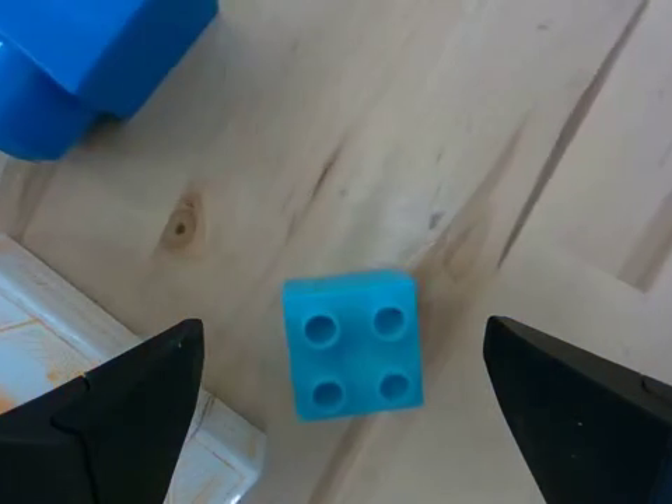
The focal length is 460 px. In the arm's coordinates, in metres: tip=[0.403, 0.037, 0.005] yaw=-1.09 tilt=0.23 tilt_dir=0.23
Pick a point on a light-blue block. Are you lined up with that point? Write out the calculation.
Light-blue block: pixel (352, 345)
Where the gripper would land: (348, 335)
Error right in the picture: about 0.000 m
Error up in the picture: about -0.002 m
Picture right, in the arm's axes = (cos(yaw), sin(yaw)) = (cos(-1.09), sin(-1.09)) = (0.462, -0.887)
Picture up, in the arm's axes = (-sin(yaw), cos(yaw)) = (0.887, 0.462)
Move = error right * picture right + error up * picture up = 0.000 * (0.462, -0.887) + (-0.002) * (0.887, 0.462) = (-0.002, -0.001) m
Goal = tip + move = (0.403, 0.037) + (-0.002, -0.001) = (0.401, 0.036) m
Distance to move = sqrt((-0.002)^2 + (-0.001)^2) = 0.002 m
Lined up (within 0.02 m)? 0.002 < 0.02, so yes
